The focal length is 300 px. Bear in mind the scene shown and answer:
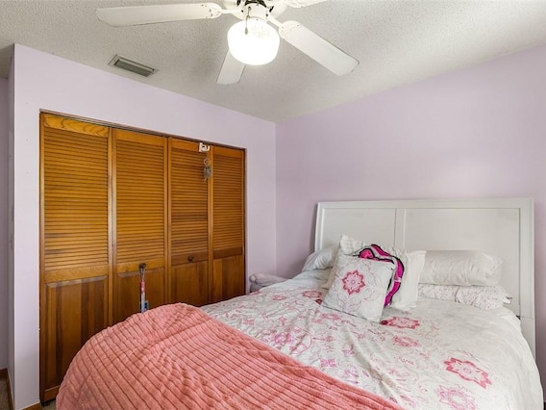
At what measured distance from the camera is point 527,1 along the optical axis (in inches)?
60.0

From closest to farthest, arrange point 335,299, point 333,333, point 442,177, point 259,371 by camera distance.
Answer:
point 259,371
point 333,333
point 335,299
point 442,177

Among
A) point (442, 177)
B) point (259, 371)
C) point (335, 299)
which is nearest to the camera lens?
point (259, 371)

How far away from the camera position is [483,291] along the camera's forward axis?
1850mm

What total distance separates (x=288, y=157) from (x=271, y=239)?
1021 mm

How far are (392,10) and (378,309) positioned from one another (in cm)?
167

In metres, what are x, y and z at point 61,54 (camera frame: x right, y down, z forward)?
(-1.48, -1.05, 2.11)

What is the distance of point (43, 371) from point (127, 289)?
0.72 metres

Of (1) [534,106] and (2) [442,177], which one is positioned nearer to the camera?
(1) [534,106]

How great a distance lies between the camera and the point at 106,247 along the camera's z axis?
238 cm

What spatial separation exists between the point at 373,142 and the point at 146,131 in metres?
2.06

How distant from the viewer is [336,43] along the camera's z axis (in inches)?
76.1

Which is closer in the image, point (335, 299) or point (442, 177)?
point (335, 299)

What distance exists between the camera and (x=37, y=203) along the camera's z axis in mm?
2042

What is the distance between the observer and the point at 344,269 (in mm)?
1949

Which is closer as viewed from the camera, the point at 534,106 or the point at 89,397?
the point at 89,397

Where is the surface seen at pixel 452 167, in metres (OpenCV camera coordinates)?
(1.40, -0.29, 2.29)

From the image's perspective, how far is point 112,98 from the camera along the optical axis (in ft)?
7.90

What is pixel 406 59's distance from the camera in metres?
2.12

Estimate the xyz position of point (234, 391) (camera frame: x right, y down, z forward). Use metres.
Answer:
(-0.13, 0.62, 1.00)

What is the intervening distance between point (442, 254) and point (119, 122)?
8.70 ft

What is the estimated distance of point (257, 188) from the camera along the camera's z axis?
3534 mm

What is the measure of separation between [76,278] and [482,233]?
9.73 feet
